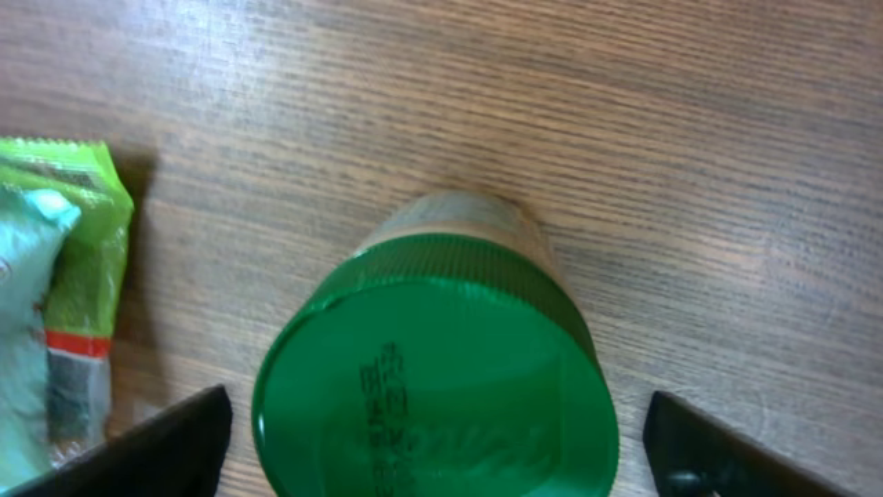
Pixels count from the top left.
approach-axis distance from fingertips to the packet at (62, 166) = 0.076 metres.
lateral gap from the fingertips to the packet at (62, 166) = 0.128 metres to the left.
the green cap at (433, 395) alignment move from the gripper's centerline = 0.000 metres to the left, then 0.019 metres up.
